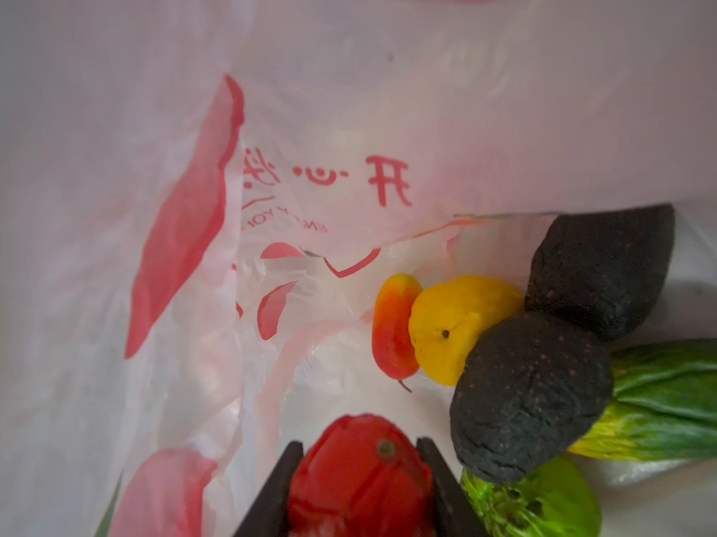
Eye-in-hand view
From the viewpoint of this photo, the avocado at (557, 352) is 13.1 centimeters away.
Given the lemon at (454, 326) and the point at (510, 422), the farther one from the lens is the lemon at (454, 326).
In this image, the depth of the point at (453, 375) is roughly 18.7 centimeters.
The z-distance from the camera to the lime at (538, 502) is 14.9 centimeters.
